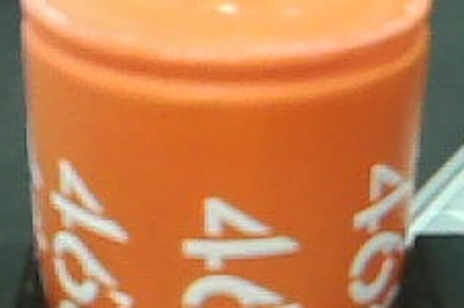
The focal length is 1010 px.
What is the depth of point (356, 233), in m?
0.10
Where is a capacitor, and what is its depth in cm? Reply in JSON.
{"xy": [227, 166], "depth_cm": 9.1}
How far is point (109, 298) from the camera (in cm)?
10.0
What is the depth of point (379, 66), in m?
0.09
